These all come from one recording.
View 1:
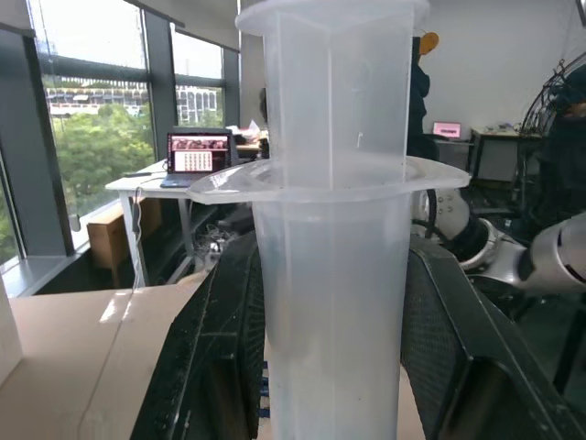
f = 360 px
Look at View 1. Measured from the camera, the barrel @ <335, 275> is 7.5 centimeters away.
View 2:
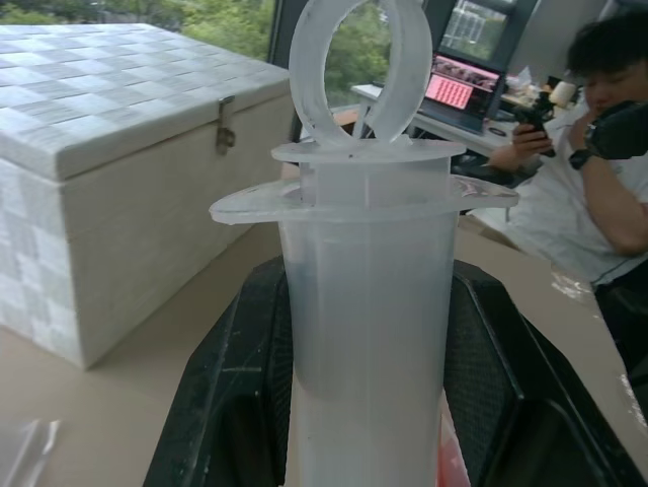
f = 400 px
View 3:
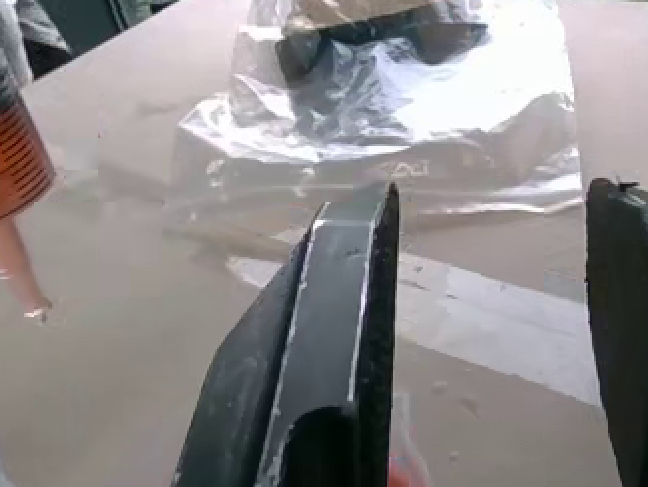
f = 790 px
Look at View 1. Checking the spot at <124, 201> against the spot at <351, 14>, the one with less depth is the spot at <351, 14>.
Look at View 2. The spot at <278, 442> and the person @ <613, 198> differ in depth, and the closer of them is the spot at <278, 442>.
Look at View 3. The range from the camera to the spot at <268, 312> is 7.5 centimeters.
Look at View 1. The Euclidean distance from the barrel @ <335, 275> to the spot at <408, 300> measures 2.1 centimeters.
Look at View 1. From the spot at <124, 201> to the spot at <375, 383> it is 144.3 centimeters.
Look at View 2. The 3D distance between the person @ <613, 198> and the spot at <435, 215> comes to 102.9 centimeters.
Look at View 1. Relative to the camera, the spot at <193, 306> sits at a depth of 6.8 centimeters.
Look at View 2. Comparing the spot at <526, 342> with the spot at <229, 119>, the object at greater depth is the spot at <229, 119>.
